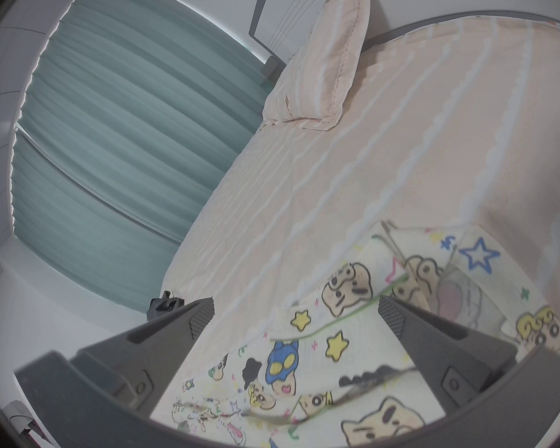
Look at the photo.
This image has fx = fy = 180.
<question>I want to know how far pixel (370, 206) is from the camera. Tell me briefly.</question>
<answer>Its depth is about 6.9 inches.</answer>
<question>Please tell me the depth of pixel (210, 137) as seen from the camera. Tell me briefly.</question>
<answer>About 50.2 inches from the camera.</answer>
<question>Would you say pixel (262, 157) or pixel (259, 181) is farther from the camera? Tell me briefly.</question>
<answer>I'd go with pixel (262, 157).</answer>
